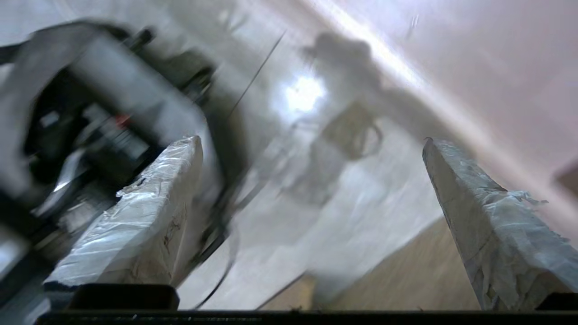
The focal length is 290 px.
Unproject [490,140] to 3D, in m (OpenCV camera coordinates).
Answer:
(0.266, -0.029, 0.380)

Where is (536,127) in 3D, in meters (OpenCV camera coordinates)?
(0.302, -0.043, 0.350)

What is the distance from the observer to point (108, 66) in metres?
0.476

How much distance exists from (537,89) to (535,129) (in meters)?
0.048

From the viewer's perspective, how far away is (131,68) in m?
0.464

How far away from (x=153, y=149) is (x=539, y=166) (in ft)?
1.929

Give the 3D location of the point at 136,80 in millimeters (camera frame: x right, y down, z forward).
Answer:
(-251, -134, 472)

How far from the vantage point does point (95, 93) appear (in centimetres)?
50.5

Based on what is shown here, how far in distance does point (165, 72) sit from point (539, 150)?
0.553 metres

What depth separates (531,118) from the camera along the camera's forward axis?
1.140ft

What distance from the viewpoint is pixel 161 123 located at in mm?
495

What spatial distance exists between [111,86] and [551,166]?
2.167 ft

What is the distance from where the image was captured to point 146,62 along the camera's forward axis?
474 millimetres

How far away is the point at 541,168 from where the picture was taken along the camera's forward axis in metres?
0.365

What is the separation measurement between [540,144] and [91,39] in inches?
26.22

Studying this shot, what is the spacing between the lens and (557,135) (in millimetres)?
347

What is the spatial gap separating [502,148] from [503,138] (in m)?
0.014

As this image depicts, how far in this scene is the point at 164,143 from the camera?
1.680 ft
